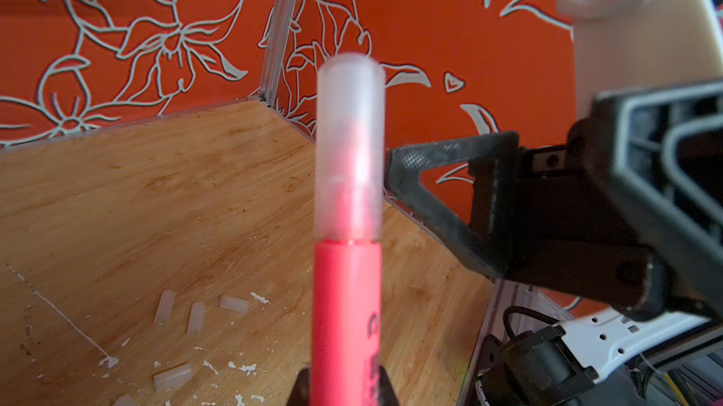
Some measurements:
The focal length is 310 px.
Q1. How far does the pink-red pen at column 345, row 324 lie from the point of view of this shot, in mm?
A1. 61 millimeters

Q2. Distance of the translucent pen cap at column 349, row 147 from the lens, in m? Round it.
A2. 0.06 meters

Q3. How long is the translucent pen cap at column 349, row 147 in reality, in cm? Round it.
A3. 4 centimeters

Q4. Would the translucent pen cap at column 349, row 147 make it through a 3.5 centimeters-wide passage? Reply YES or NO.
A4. YES

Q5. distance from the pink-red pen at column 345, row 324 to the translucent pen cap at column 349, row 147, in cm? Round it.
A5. 3 centimeters

